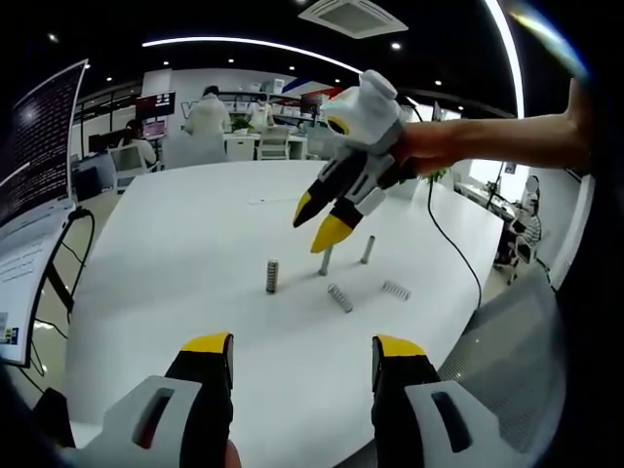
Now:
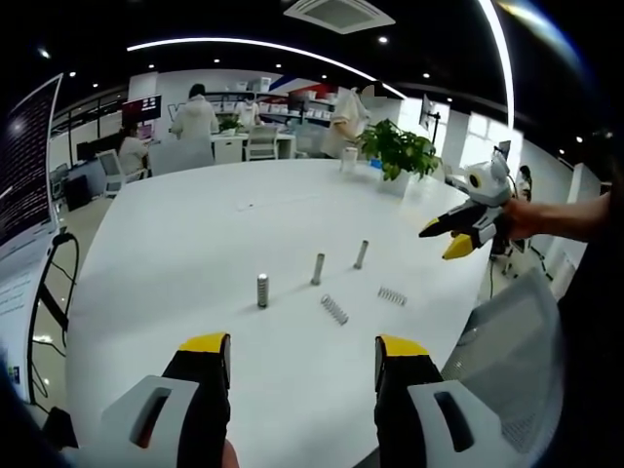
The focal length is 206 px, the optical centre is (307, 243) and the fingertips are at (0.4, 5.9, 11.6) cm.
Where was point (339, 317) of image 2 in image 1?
[345, 306]
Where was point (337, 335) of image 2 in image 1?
[342, 326]
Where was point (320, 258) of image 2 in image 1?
[328, 252]
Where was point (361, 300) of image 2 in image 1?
[366, 293]
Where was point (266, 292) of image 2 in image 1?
[275, 277]
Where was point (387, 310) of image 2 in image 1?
[391, 303]
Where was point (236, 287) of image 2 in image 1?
[245, 272]
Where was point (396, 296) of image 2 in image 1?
[400, 290]
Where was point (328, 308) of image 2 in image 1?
[334, 297]
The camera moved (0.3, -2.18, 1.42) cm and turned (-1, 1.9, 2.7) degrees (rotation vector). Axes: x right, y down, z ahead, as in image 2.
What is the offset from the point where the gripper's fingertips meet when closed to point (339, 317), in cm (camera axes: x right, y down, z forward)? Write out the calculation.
Match in image 1: (345, 306)
Lens distortion: too large to triangulate
Estimated depth ≈ 28.8 cm
Right of the camera ≈ 4.8 cm
Down from the camera ≈ 10.9 cm
From the fingertips = (right, down, depth) − fingertips = (4.8, 10.9, 28.8) − (0.4, 5.9, 11.6) = (4.4, 5.0, 17.2) cm
Between the fingers? no
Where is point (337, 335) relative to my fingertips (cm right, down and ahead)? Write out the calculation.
Match in image 1: (342, 326)
Lens distortion: too large to triangulate
Estimated depth ≈ 26.2 cm
Right of the camera ≈ 4.2 cm
Down from the camera ≈ 12.7 cm
From the fingertips = (right, down, depth) − fingertips = (4.2, 12.7, 26.2) − (0.4, 5.9, 11.6) = (3.8, 6.8, 14.6) cm
Between the fingers? no
